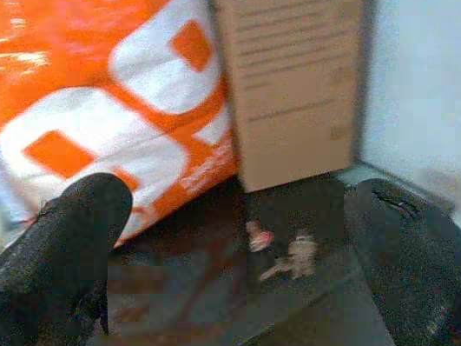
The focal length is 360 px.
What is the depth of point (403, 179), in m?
0.519
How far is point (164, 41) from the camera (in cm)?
39.1
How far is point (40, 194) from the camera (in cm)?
41.9
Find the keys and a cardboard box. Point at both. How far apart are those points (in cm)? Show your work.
Keys: at (287, 259), depth: about 41.2 cm
Cardboard box: at (293, 65), depth: about 43.7 cm
Difference in the image plane: about 22.9 cm
Depth difference = 43.7 - 41.2 = 2.5 cm
Distance = sqrt(difference in the image plane^2 + depth difference^2) = sqrt(22.9^2 + 2.5^2) = 23.0 cm
